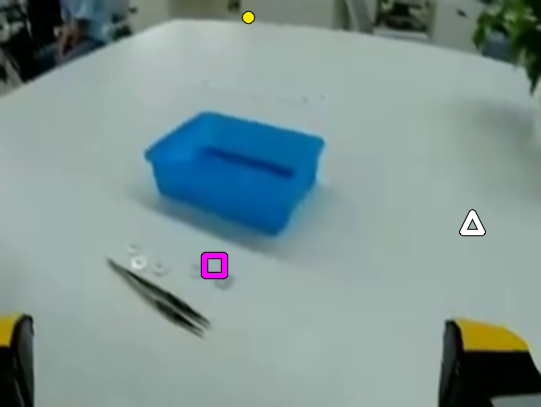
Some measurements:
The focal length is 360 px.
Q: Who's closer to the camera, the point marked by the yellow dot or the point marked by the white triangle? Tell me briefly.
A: That's the point marked by the white triangle.
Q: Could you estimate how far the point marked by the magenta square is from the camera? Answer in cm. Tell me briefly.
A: That's 33.1 cm.
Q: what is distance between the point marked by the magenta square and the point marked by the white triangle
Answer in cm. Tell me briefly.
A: It comes to 29.1 cm.
